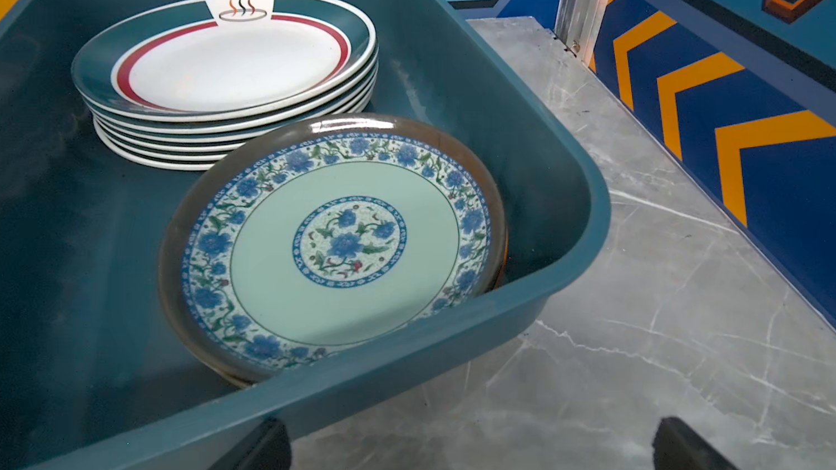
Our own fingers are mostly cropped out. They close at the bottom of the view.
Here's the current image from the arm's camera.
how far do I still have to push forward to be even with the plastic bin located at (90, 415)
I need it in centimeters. around 3.7 centimeters
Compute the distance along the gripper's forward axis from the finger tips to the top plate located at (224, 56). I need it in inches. around 9.3 inches
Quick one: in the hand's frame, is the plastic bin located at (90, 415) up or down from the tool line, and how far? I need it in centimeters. down: 4.1 centimeters
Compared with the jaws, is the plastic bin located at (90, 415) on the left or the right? left
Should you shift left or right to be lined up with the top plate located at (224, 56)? left
